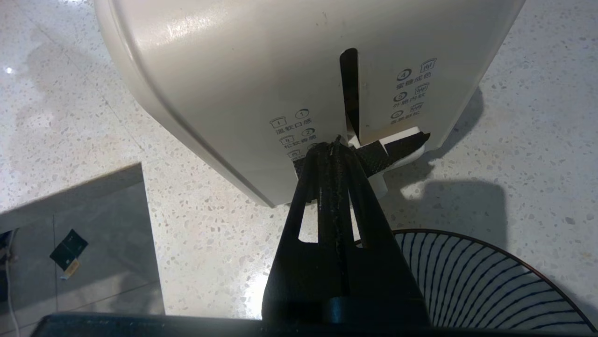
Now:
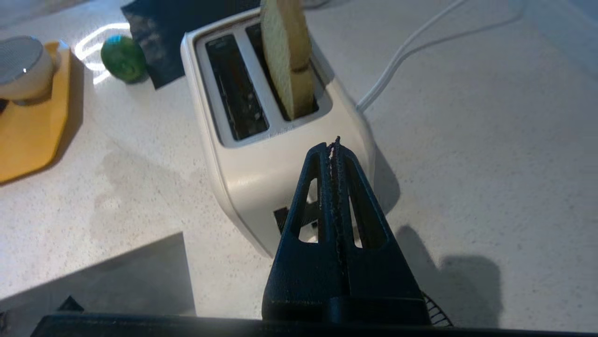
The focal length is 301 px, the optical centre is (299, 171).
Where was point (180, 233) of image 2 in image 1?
[138, 164]
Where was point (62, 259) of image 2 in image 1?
out of view
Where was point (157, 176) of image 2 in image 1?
[104, 80]
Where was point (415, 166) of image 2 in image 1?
[510, 62]
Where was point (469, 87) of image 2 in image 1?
out of view
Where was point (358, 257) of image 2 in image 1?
on the gripper
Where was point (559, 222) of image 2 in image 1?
out of view
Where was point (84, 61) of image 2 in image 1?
out of view
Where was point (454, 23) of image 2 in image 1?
out of view
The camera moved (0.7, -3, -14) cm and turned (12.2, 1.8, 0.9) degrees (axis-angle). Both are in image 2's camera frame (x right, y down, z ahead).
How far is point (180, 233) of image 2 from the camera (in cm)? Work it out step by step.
In image 1: (138, 164)
Lens distortion: small
Corrected for the turn = (138, 164) rotated by (-12.2, -1.8, -0.9) degrees = (123, 232)
Disparity in x = 123 - 180 = -57 px
Pixels from centre = 123 - 299 = -176 px
Depth = (focal length · move right - pixels from centre · move ahead) / disparity = (301 · 0.7 - (-176) · (-14)) / (-57) = (210.7 - 2464) / (-57) = -2253.3 / (-57) = 39.5 cm
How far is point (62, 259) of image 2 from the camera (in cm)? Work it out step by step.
In image 1: out of view, so can't triangulate
Estimated depth ≈ 38.7 cm
